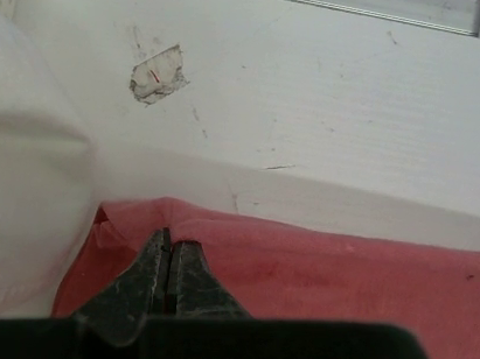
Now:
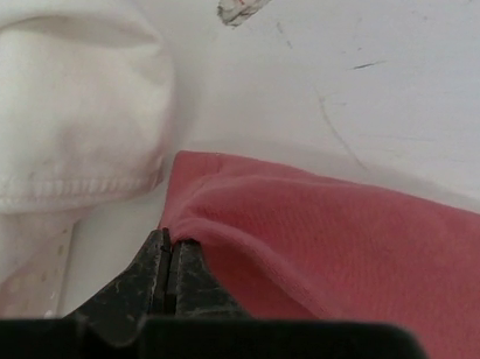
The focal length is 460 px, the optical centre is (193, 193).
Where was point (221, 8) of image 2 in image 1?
[134, 82]
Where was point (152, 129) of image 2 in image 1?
[65, 232]
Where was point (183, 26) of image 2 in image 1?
[90, 93]
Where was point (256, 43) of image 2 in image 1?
[170, 127]
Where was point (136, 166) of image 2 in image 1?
[40, 271]
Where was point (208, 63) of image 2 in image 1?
[116, 140]
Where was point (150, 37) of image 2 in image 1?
[79, 137]
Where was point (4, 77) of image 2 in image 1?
out of view
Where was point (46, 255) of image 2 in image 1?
out of view
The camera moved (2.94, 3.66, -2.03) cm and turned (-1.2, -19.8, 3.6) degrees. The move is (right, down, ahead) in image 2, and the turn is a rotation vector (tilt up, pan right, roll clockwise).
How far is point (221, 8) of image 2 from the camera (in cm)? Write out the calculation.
Same point in image 1: (134, 82)
Lens distortion: small
Corrected for the turn = (134, 82) rotated by (1.2, 19.8, -3.6) degrees = (287, 69)
Disparity in x = 287 - 221 = 66 px
Pixels from centre = 287 - 193 = 94 px
Depth = (focal length * move right - pixels from centre * move ahead) / disparity = (460 * 2.94 - 94 * (-2.03)) / 66 = (1352.4 - (-190.82)) / 66 = 1543.22 / 66 = 23.4 cm
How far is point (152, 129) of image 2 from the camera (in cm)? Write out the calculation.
Same point in image 1: (65, 232)
Lens distortion: small
Corrected for the turn = (65, 232) rotated by (1.2, 19.8, -3.6) degrees = (229, 224)
Disparity in y = 224 - 129 = 95 px
Pixels from centre = 224 - 193 = 31 px
Depth = (focal length * move down - pixels from centre * move ahead) / disparity = (460 * 3.66 - 31 * (-2.03)) / 95 = (1683.6 - (-62.93)) / 95 = 1746.53 / 95 = 18.4 cm
